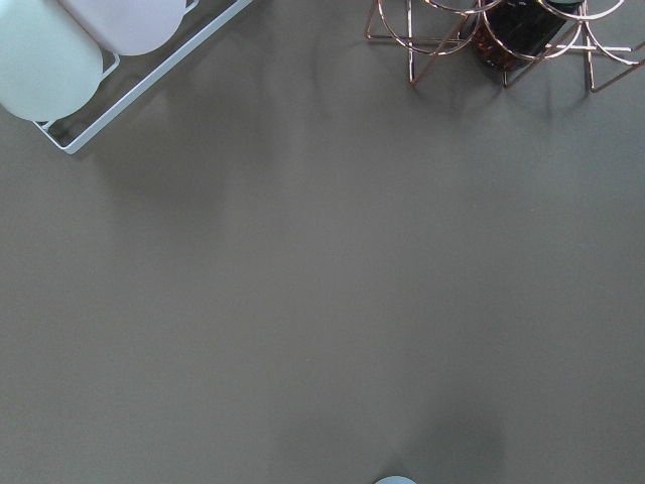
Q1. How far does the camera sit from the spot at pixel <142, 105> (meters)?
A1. About 0.401 meters.

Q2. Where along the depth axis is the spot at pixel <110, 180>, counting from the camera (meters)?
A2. About 0.394 meters.

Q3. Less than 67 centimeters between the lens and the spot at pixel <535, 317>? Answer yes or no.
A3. Yes.

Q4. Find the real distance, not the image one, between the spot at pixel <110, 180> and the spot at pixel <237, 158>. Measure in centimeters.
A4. About 10.7 centimeters.

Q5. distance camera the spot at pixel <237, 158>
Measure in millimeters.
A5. About 406 millimeters.

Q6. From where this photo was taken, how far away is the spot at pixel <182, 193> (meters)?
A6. About 0.399 meters.

